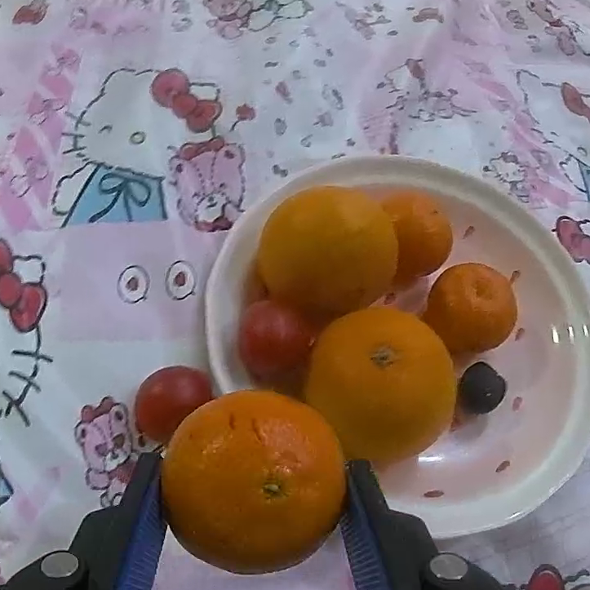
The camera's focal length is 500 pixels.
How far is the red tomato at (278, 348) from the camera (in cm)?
19.9
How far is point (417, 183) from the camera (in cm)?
25.9
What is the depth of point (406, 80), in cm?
30.3
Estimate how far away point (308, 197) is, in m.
0.21
